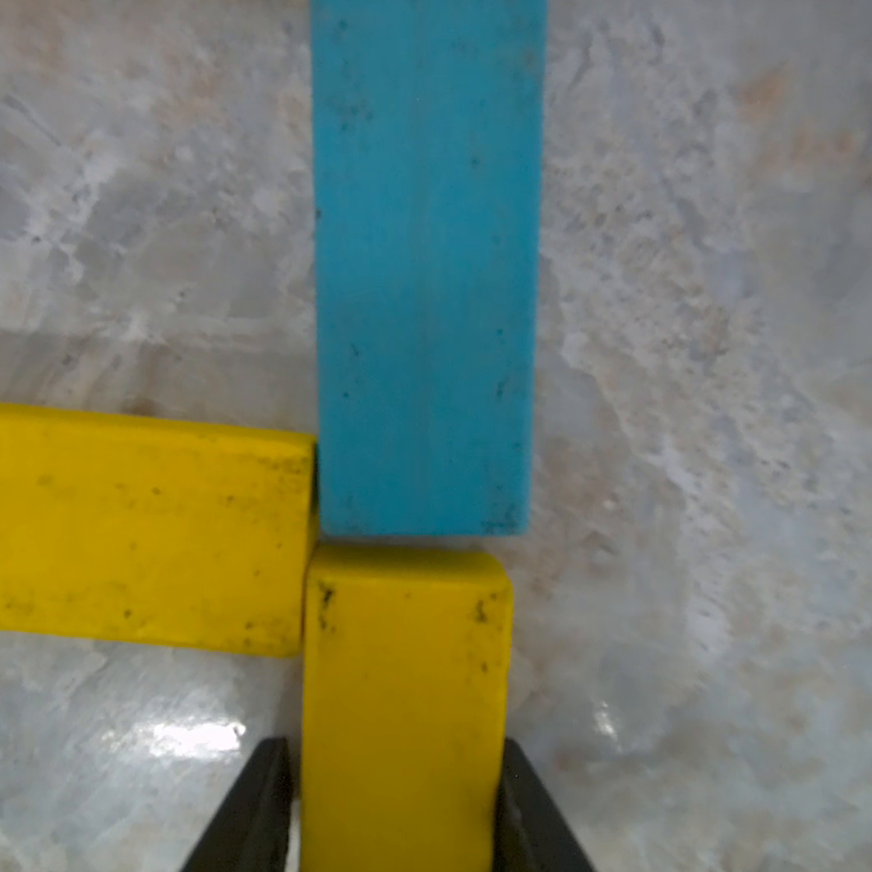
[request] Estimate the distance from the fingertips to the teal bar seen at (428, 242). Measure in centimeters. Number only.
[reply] 8
